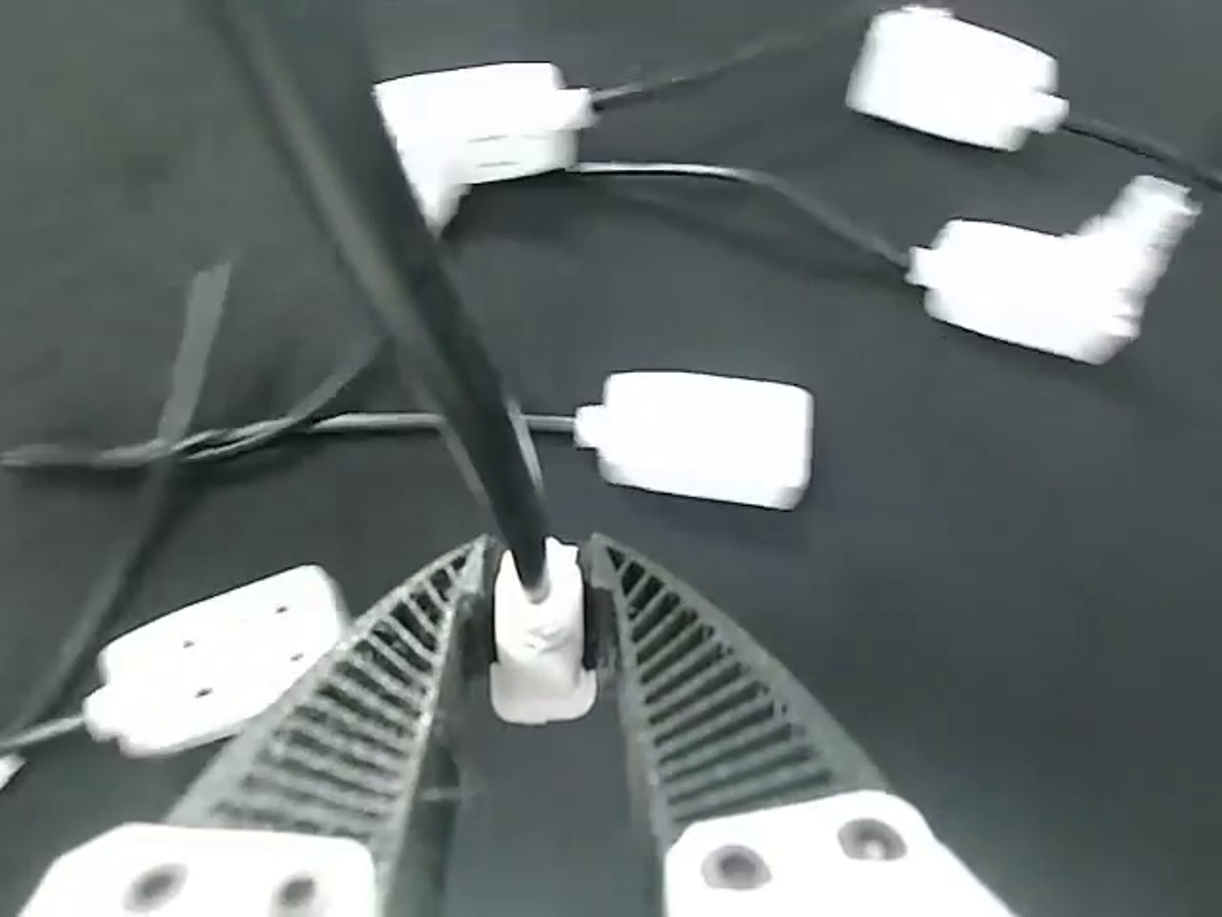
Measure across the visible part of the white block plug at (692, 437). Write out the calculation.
Real size ≈ 3.3 cm
Edges: (685, 495), (702, 372)
Size in the image = √((702 - 685)² + (495 - 372)²) = 124 px
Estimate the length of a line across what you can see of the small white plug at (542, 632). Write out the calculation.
Real size ≈ 1.3 cm
Edges: (494, 639), (583, 627)
Size in the image = √((583 - 494)² + (639 - 627)²) = 90 px
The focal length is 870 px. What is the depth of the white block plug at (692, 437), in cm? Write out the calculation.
Depth = focal length · real size / size in the image = 870 · 3.3 / 124 = 23.2 cm
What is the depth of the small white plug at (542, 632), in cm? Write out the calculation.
Depth = focal length · real size / size in the image = 870 · 1.3 / 90 = 12.6 cm
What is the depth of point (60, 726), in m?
0.207
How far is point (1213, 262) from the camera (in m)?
0.287
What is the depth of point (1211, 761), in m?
0.225
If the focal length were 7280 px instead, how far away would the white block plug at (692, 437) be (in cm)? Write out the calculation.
Depth = focal length · real size / size in the image = 7280 · 3.3 / 124 = 193.7 cm
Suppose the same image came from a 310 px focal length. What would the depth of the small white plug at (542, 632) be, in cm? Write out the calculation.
Depth = focal length · real size / size in the image = 310 · 1.3 / 90 = 4.5 cm
